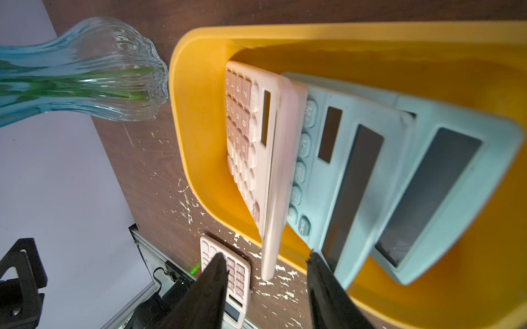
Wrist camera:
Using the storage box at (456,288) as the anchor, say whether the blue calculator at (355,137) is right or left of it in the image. left
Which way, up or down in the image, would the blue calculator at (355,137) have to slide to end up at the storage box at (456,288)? down
